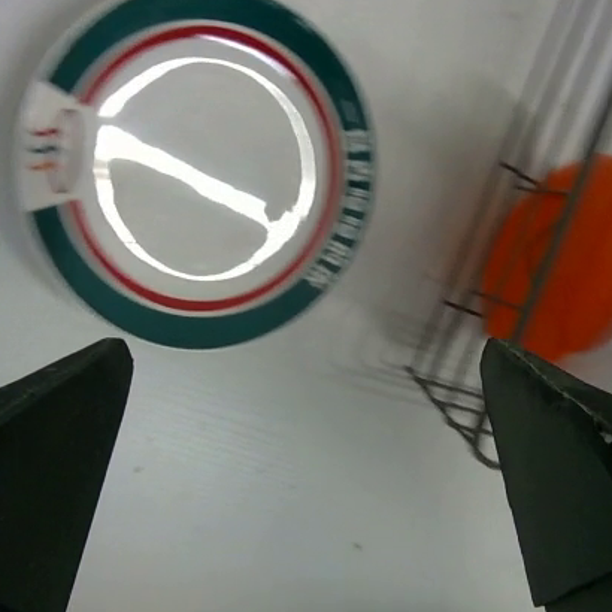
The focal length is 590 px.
Is the white plate located at (196, 144) more than 0.4 m wide? Yes or no? -> No.
Say right or left: which way should the white plate located at (196, 144) move to be centred horizontally in this photo? -> right
